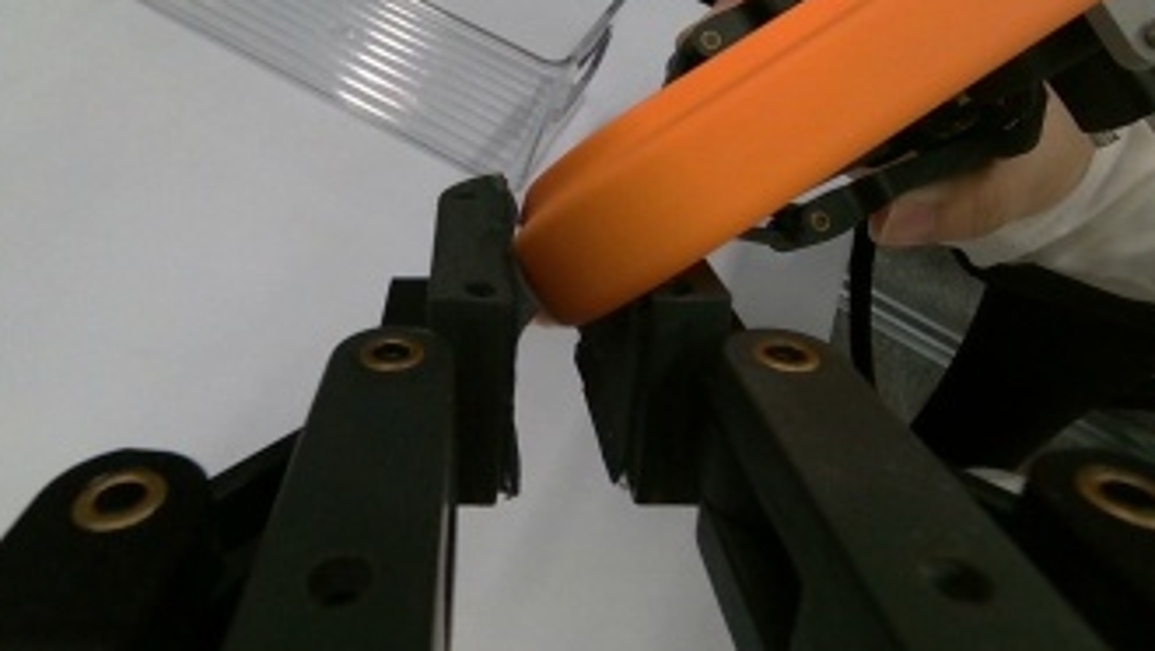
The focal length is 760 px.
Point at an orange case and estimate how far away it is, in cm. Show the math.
Position in the image: (757, 127)
Edge pixels: (799, 7), (885, 143)
Span in pixels = √((885 - 799)² + (143 - 7)²) = 161 px
Actual span ≈ 1.8 cm
Depth = focal length · actual span / span in pixels = 760 · 1.8 / 161 = 8.5 cm
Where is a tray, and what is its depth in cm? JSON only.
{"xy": [418, 5], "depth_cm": 30.2}
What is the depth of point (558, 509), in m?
0.256
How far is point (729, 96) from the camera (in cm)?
8.3
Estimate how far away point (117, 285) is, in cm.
27.5
